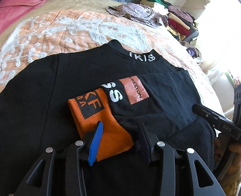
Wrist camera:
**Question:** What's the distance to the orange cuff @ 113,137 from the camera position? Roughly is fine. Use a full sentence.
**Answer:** The orange cuff @ 113,137 is at a depth of 10 centimetres.

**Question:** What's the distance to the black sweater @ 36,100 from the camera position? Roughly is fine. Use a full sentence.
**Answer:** The black sweater @ 36,100 is at a depth of 9 centimetres.

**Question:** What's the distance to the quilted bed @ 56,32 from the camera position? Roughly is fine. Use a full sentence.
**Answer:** The quilted bed @ 56,32 is at a depth of 20 centimetres.

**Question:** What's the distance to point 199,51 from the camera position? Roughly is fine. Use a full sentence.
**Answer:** Point 199,51 is at a depth of 125 centimetres.

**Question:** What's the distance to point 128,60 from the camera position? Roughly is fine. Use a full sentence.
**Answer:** Point 128,60 is at a depth of 20 centimetres.

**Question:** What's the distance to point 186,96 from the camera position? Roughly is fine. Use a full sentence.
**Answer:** Point 186,96 is at a depth of 23 centimetres.

